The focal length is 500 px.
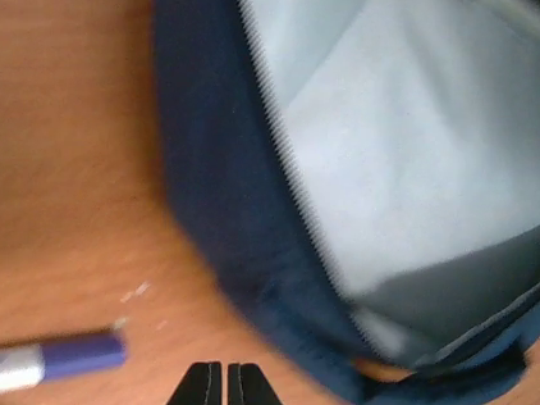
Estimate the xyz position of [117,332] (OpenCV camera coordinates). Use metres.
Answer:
(-0.058, 0.050, 0.186)

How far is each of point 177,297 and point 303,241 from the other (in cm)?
7.5

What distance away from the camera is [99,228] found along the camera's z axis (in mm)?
187

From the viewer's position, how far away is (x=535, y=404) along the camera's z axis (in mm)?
313

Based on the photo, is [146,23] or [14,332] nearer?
[14,332]

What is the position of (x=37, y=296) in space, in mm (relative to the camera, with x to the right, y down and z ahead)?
(-83, 34, 172)

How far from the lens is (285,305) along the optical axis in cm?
16.7

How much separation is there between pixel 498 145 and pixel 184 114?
0.180 metres

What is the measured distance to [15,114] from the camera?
0.175m

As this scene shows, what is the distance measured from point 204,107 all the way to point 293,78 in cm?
7.6

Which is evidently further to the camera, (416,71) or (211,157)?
(416,71)

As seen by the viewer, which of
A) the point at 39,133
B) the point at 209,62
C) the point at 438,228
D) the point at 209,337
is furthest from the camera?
the point at 438,228

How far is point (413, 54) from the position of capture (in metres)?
0.259

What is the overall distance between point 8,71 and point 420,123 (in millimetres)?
188

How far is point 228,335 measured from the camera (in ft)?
0.690

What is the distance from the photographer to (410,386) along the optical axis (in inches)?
7.58

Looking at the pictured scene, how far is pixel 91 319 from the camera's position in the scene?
0.595ft

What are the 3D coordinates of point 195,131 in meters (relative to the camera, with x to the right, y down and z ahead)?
(-0.025, -0.023, 0.165)

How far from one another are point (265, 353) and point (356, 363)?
5.1cm

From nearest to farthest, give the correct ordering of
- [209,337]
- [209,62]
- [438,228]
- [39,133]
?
[209,62]
[39,133]
[209,337]
[438,228]

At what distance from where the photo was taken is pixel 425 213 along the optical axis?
0.249 meters

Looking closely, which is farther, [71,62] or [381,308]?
[381,308]

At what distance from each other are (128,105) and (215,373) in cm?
14.1
